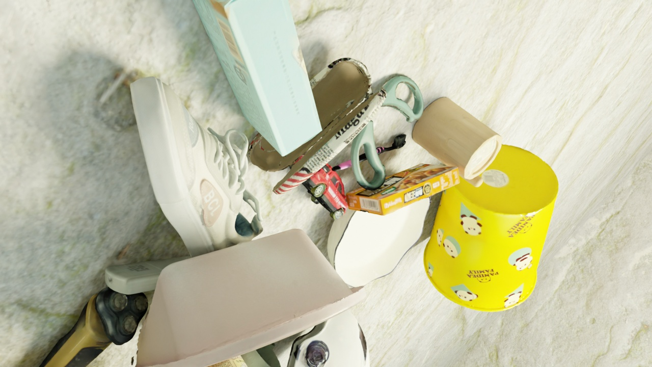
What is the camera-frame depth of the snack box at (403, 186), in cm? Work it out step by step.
Opposite edges: (351, 209), (457, 167)
Actual size across the line of sight ≈ 16.0 cm
Size in pixels = √((457 − 351)² + (209 − 167)²) = 114 px
Focal length ≈ 470 px
Depth = focal length × actual size / size in pixels = 470 × 16.0 / 114 = 66.0 cm
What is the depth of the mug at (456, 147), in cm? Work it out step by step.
Opposite edges: (422, 112), (491, 162)
Actual size across the line of sight ≈ 13.1 cm
Size in pixels = √((491 − 422)² + (162 − 112)²) = 85 px
Depth = focal length × actual size / size in pixels = 470 × 13.1 / 85 = 72.4 cm
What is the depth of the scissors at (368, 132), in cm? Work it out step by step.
Opposite edges: (412, 80), (357, 182)
Actual size across the line of sight ≈ 14.8 cm
Size in pixels = √((412 − 357)² + (182 − 80)²) = 116 px
Depth = focal length × actual size / size in pixels = 470 × 14.8 / 116 = 60.0 cm
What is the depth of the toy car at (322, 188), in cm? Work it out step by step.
Opposite edges: (312, 175), (343, 214)
Actual size across the line of sight ≈ 6.5 cm
Size in pixels = √((343 − 312)² + (214 − 175)²) = 50 px
Depth = focal length × actual size / size in pixels = 470 × 6.5 / 50 = 61.1 cm
